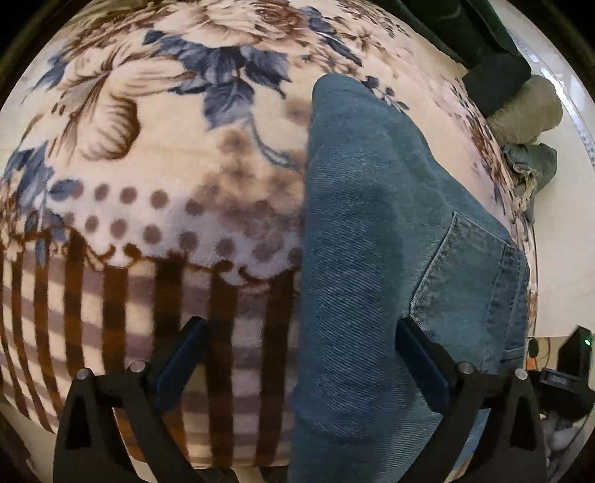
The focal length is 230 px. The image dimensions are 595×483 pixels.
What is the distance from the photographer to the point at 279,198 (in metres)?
0.13

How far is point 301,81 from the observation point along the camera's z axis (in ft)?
0.49

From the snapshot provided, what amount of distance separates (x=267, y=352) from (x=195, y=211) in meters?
0.09

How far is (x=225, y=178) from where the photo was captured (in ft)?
0.39

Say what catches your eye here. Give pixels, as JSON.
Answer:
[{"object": "dark green garment", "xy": [469, 33]}, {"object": "back pocket", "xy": [472, 282]}, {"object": "beige cushion", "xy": [528, 111]}]

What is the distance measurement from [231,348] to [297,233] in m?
0.07

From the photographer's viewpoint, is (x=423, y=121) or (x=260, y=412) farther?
(x=423, y=121)

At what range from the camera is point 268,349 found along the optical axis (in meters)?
0.12

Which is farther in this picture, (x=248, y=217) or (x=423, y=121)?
(x=423, y=121)

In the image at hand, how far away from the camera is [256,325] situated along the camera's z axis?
0.384 feet

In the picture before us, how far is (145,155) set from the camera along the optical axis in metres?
0.10

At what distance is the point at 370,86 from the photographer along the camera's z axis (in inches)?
6.93

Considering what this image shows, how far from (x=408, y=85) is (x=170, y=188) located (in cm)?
28.6

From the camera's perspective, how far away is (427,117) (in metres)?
0.20

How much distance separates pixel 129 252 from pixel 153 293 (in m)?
0.03

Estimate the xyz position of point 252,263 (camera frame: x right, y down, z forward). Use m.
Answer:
(-0.025, 0.008, 0.120)

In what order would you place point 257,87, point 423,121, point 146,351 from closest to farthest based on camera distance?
1. point 146,351
2. point 257,87
3. point 423,121

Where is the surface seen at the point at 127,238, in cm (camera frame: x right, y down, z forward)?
(-9.1, -0.6, 9.6)
